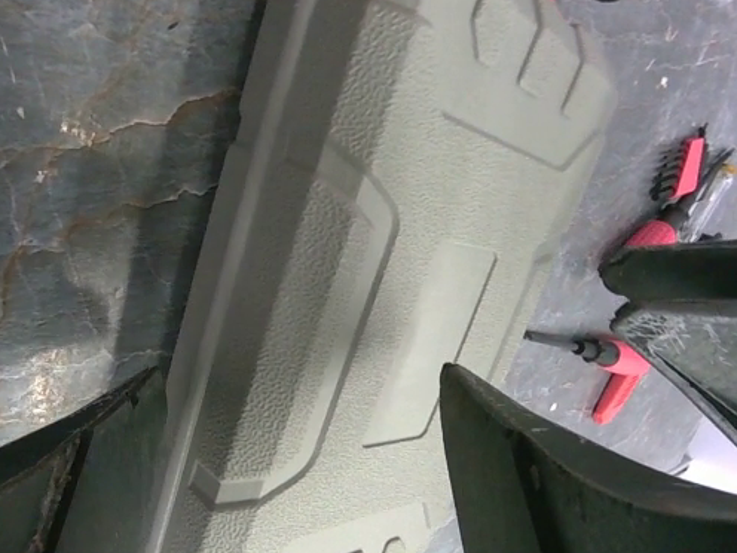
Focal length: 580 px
Q: How far forward of the tool tip is the screwdriver at (612, 356), along the tool axis (mm)?
A: ~135 millimetres.
Q: Give the lateral move that would center the gripper on the screwdriver at (612, 356). [mm]
A: Right by 198 millimetres.
